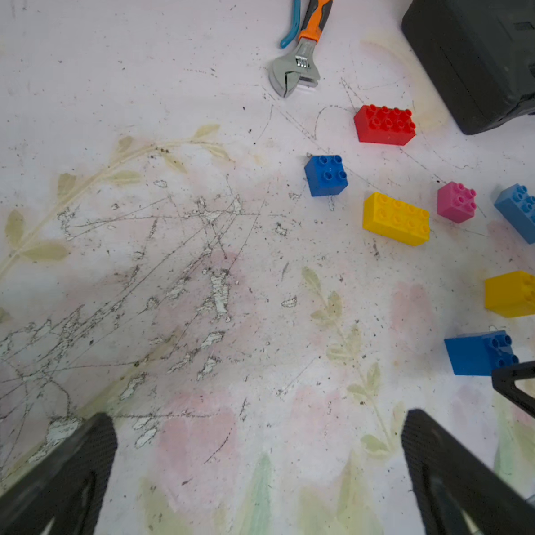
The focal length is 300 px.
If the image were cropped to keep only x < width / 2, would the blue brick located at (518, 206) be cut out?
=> Yes
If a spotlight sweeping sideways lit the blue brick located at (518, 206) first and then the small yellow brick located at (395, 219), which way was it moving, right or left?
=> Left
